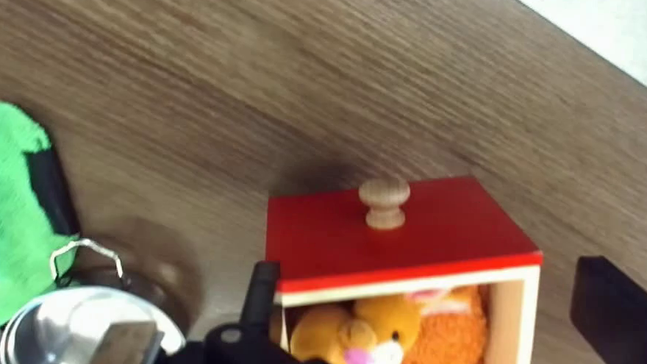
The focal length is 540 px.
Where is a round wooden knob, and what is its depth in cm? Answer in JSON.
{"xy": [383, 194], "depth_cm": 22.3}
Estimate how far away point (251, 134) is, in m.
0.285
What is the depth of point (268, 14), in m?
0.260
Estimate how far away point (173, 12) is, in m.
0.257
